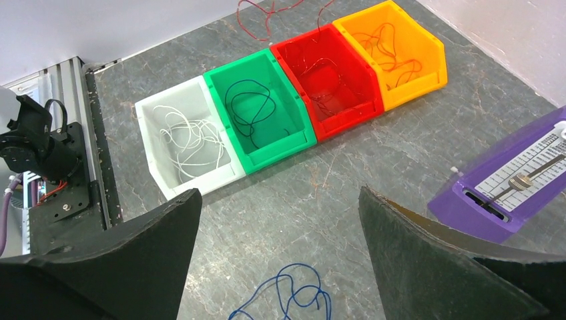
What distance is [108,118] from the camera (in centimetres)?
57.1

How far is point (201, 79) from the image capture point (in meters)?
0.476

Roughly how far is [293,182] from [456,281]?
0.390 metres

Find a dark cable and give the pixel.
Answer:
(250, 110)

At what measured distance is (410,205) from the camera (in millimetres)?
416

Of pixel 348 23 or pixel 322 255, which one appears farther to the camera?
pixel 348 23

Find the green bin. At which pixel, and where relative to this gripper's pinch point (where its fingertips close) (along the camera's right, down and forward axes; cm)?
[280, 157], offset (0.0, -2.3, 29.3)

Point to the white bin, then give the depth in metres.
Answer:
[213,177], 0.432 metres

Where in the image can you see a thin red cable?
[322,59]

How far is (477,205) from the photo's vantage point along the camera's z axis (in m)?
0.342

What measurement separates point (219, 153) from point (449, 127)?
1.252 ft

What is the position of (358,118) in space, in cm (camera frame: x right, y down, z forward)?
(12.1, -6.7, 45.8)

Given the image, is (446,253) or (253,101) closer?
(446,253)

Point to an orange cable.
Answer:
(387, 47)

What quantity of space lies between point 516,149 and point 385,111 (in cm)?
23.3

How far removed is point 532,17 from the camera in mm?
445

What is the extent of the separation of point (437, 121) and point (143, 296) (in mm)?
503

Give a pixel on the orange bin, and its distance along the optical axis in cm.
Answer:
(417, 90), 46.6 cm

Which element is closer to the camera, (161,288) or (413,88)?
(161,288)

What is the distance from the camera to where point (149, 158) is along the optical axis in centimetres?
41.6

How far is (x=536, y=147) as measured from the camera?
263mm

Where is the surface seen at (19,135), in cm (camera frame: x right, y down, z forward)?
(-35.7, -3.5, 38.8)

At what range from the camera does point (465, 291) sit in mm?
64
